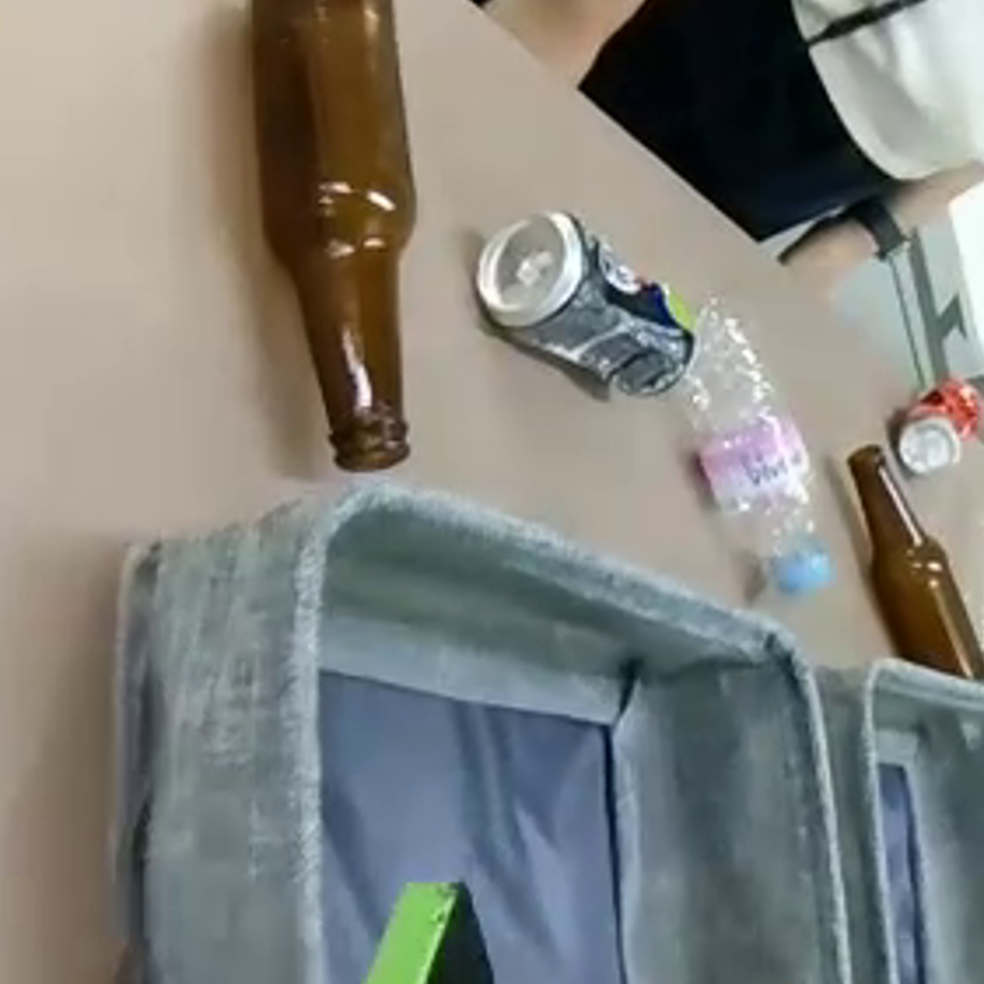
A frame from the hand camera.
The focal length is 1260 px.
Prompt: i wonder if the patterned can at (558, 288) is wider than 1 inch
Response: Yes.

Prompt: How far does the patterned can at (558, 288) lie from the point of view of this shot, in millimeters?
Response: Approximately 507 millimeters.

